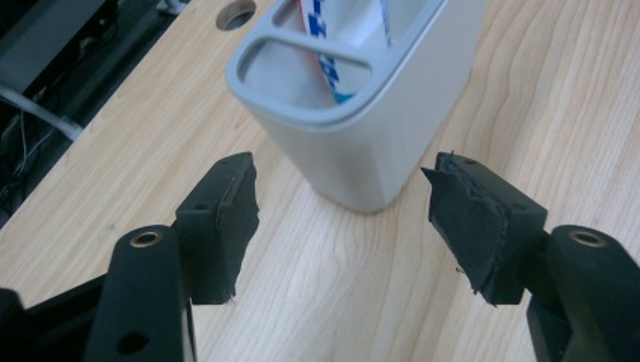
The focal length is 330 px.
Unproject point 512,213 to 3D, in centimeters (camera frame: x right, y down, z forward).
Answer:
(4.3, 0.7, 7.3)

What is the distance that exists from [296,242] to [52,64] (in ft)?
5.28

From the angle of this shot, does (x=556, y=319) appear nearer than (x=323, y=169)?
Yes

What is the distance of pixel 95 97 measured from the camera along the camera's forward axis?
4.853 ft

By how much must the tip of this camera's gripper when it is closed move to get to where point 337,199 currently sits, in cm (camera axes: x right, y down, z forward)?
(0.2, 1.0, 10.9)

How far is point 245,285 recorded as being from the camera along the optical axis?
0.22 meters

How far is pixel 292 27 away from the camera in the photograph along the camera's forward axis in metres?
0.16

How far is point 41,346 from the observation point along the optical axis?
6.0 cm

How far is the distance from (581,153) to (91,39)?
6.871 ft

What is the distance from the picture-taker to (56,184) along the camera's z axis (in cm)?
32.9

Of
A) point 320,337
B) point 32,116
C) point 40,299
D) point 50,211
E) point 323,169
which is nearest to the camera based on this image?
point 323,169

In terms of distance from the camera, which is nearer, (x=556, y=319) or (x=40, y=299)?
(x=556, y=319)

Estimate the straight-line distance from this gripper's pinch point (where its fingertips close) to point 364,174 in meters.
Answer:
0.06

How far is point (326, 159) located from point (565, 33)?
0.21 m

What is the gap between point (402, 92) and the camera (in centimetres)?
14.2

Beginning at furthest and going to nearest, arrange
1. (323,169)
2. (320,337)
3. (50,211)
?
(50,211)
(320,337)
(323,169)

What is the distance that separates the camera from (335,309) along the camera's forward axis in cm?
20.1

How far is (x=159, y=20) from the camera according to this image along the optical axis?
1.59m

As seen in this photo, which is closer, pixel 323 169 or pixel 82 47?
pixel 323 169

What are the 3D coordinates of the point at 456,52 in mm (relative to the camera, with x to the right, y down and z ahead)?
(76, -73, 183)

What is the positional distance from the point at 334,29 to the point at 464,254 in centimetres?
12.4

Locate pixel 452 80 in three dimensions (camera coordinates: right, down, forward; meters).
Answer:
(0.081, -0.062, 0.200)

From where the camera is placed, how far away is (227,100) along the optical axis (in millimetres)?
308

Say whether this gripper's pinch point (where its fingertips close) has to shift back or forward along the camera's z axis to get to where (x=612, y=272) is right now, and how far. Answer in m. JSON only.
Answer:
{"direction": "back", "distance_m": 0.051}

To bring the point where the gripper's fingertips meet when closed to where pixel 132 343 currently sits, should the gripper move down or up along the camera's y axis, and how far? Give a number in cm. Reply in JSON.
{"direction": "down", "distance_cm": 2.3}

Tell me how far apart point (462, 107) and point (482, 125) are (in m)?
0.02

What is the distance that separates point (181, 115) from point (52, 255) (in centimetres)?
17.0
